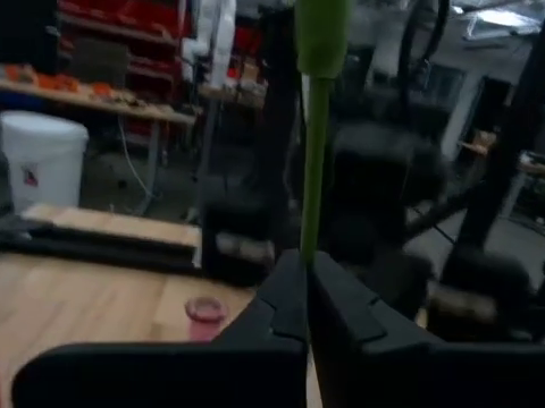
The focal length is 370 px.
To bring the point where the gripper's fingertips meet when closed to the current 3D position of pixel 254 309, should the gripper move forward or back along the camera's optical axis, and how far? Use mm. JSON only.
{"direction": "back", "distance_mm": 40}

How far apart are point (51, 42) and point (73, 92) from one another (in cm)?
161.4

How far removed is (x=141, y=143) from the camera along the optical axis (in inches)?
140.30

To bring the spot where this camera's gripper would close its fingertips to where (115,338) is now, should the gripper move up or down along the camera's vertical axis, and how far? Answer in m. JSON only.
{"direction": "down", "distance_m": 0.138}

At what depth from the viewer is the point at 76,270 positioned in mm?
537

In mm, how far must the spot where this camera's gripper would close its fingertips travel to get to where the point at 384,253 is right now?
114

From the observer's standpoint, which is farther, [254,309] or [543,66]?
[543,66]

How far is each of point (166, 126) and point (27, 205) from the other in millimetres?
1088

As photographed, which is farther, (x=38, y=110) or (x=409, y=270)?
(x=38, y=110)

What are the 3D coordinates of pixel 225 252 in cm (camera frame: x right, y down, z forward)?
(-3.1, 3.2, 24.4)

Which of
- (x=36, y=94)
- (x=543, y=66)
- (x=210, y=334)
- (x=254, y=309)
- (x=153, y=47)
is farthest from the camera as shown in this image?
(x=153, y=47)

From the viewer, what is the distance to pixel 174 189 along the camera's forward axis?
3.279 metres

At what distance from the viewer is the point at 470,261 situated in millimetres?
200

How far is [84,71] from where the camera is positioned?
311.1 centimetres

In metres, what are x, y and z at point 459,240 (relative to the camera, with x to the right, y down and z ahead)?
(0.311, 0.061, 0.603)

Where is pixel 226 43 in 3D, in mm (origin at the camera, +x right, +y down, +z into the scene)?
(-287, -1006, 2308)

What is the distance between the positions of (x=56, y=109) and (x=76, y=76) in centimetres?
75.7

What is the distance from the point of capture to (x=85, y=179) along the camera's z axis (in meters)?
3.043

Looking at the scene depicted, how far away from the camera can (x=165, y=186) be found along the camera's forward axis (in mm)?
3289

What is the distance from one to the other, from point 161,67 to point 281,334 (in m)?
3.828

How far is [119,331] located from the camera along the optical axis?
442mm

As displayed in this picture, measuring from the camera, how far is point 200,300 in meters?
0.292

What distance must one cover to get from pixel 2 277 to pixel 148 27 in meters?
3.541

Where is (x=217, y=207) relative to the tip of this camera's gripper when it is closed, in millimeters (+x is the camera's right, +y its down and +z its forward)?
(-47, -17, 130)

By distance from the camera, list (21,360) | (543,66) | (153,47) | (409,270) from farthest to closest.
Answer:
(153,47) > (543,66) > (21,360) > (409,270)

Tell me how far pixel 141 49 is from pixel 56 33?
2.871 ft

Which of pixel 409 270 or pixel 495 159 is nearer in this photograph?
pixel 409 270
